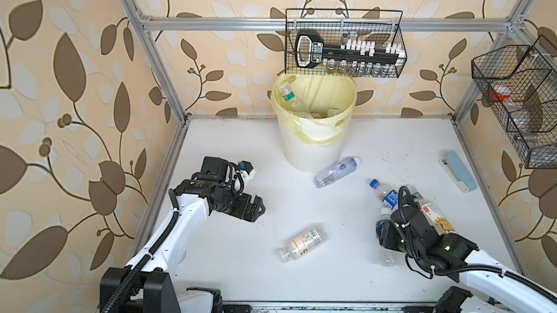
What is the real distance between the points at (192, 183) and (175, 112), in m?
0.71
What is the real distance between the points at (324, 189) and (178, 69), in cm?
70.7
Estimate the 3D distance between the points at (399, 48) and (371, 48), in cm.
8.0
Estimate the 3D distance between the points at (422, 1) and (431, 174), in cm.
57.4
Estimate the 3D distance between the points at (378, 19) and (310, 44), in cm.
27.0
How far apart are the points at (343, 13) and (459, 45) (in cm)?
42.8
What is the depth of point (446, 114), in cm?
126.1
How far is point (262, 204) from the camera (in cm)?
79.3
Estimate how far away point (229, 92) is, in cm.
114.1
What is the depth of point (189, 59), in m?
1.05
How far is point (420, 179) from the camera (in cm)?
103.1
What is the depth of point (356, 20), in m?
0.92
